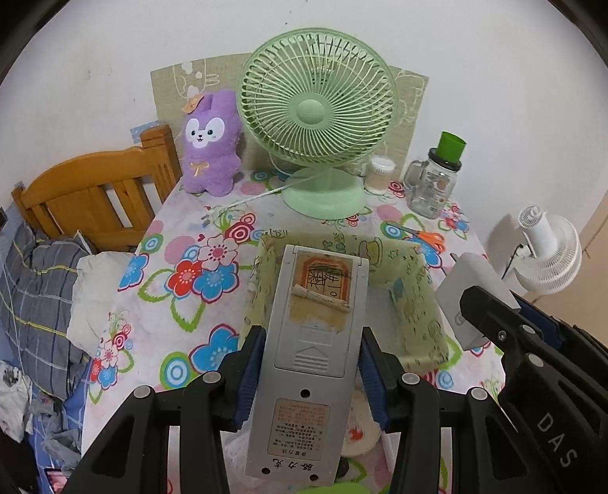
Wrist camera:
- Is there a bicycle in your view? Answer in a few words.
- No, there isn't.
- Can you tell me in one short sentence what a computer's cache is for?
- A cache keeps frequently used data close at hand so the computer can get to it faster.
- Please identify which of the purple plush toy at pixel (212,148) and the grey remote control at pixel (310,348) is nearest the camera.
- The grey remote control.
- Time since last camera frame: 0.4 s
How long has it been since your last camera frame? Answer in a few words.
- 0.4 seconds
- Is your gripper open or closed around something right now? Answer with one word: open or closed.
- Closed
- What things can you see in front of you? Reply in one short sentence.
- I see a green fan, a purple plush toy, a jar with a green lid, a basket, a white fan, a wooden bed and a pale handheld device on a flowered tablecloth.
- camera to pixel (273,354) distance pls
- 97 mm.
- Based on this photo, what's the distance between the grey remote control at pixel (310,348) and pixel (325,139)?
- 273 mm.
